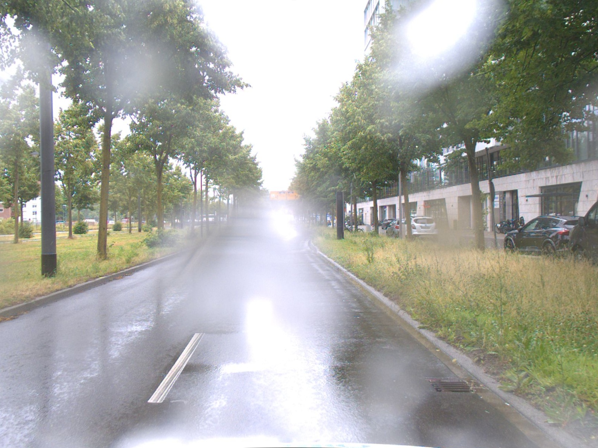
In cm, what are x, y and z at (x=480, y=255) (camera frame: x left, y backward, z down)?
(-471, -1574, 79)

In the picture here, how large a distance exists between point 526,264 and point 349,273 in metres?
5.52

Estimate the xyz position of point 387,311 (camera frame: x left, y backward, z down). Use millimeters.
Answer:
(-1829, -12474, 1726)

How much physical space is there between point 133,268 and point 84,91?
5091 millimetres

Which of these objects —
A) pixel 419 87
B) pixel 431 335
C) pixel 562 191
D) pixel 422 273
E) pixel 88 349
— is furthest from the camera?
pixel 562 191

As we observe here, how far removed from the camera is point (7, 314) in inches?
351

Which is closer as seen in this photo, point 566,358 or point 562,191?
point 566,358

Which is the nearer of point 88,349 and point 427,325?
point 88,349

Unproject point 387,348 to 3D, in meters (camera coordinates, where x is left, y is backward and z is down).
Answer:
(-1.07, -7.32, 1.44)

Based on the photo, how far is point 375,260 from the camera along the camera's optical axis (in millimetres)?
16077

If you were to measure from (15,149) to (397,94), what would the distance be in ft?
87.5

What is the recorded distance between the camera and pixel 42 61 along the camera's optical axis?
10.7 m

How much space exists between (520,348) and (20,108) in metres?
38.1

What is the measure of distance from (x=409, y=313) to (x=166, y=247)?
16.1 metres

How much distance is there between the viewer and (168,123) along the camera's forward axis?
2703 centimetres

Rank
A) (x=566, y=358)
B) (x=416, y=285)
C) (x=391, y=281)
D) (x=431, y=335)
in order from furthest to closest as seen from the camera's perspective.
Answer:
(x=391, y=281) → (x=416, y=285) → (x=431, y=335) → (x=566, y=358)

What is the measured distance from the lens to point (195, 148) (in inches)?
1435

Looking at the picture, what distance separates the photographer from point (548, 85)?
10715mm

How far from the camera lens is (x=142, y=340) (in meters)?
7.54

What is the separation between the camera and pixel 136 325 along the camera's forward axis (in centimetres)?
853

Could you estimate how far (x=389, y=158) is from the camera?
29941mm

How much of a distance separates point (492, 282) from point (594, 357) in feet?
17.6

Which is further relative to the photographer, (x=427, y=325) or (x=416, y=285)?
(x=416, y=285)
